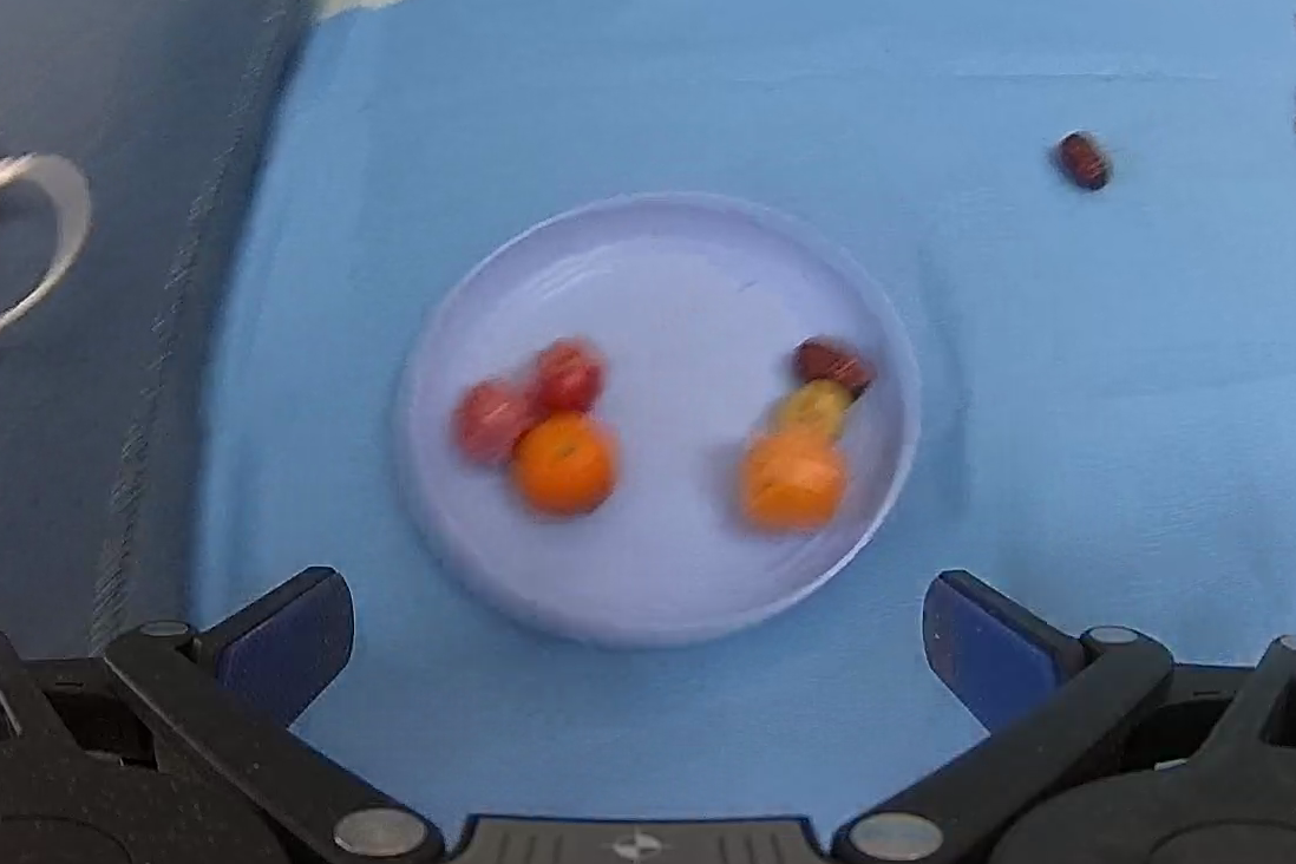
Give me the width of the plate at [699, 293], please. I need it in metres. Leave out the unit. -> 0.205
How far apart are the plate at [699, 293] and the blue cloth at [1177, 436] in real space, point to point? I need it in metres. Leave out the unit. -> 0.228
